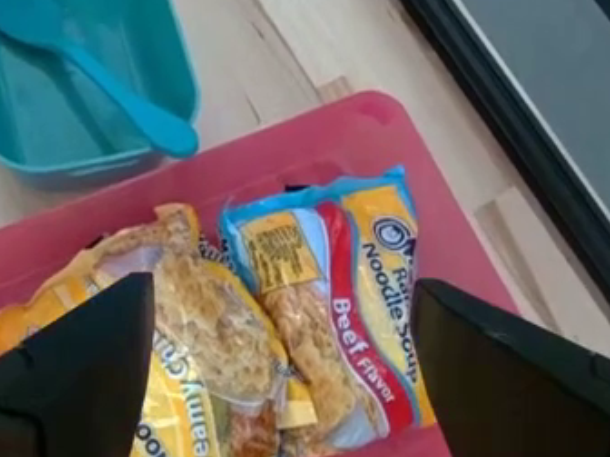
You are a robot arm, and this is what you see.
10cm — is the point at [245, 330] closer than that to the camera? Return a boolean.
False
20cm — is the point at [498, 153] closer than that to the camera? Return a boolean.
False
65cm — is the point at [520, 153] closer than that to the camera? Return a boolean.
True
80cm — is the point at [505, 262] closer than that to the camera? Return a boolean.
True
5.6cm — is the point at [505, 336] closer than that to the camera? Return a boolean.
False
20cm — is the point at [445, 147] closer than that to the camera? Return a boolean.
False
